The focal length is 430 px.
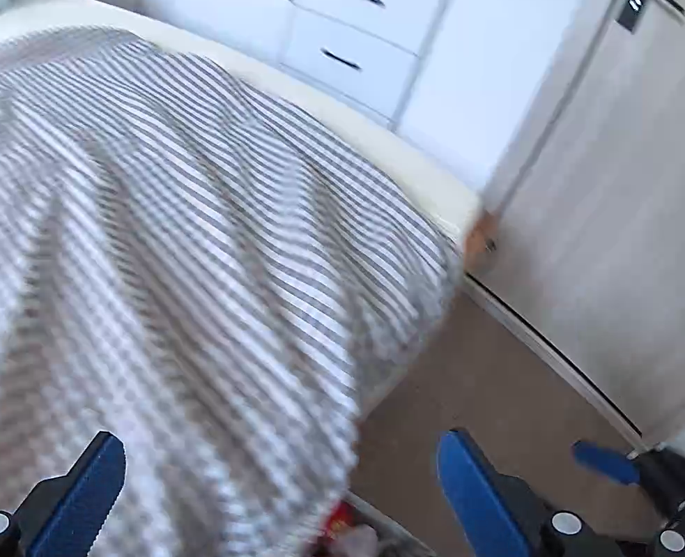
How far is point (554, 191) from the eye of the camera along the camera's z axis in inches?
37.76

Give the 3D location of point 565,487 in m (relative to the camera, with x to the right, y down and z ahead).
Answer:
(0.561, 0.479, 0.849)

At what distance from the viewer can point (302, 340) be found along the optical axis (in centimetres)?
29.5

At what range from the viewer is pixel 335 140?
48.8 centimetres

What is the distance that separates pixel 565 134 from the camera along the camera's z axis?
88.0 cm

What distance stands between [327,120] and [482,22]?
59.3cm

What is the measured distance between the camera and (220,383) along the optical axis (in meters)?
0.253

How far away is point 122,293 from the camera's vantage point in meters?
0.255

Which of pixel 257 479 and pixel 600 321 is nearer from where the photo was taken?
pixel 257 479

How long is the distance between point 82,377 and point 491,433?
889 millimetres

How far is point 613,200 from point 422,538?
856 mm

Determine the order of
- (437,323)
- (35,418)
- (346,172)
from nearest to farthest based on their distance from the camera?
(35,418)
(437,323)
(346,172)

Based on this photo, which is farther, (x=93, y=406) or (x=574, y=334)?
(x=574, y=334)

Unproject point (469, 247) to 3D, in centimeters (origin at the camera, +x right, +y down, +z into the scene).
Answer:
(16.3, -4.2, 53.3)

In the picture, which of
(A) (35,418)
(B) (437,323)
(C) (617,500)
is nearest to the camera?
(A) (35,418)

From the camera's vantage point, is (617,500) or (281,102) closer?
(281,102)

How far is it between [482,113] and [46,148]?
937 millimetres

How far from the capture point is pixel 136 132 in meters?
0.431

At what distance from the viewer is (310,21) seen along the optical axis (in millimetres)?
1083

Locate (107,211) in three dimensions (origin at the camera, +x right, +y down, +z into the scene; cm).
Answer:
(-19.1, -5.9, 31.4)

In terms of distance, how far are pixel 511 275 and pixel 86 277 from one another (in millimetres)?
1077

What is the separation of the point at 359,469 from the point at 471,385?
0.386 metres

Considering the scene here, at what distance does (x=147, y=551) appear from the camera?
0.170 metres
